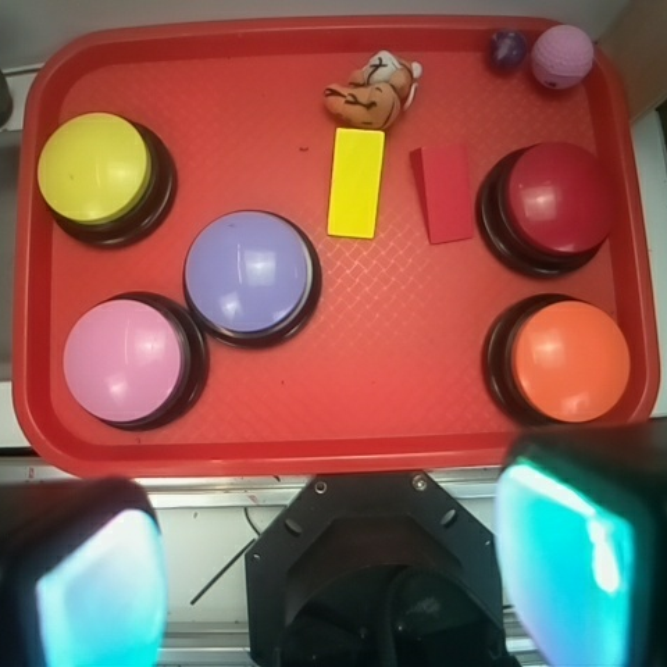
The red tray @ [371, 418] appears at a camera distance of 292 millimeters.
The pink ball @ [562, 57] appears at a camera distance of 280 millimeters.
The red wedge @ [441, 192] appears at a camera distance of 291 millimeters.
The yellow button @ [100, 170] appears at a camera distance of 276 millimeters.
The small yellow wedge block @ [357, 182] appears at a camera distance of 288 millimeters.
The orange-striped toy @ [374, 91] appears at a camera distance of 280 millimeters.
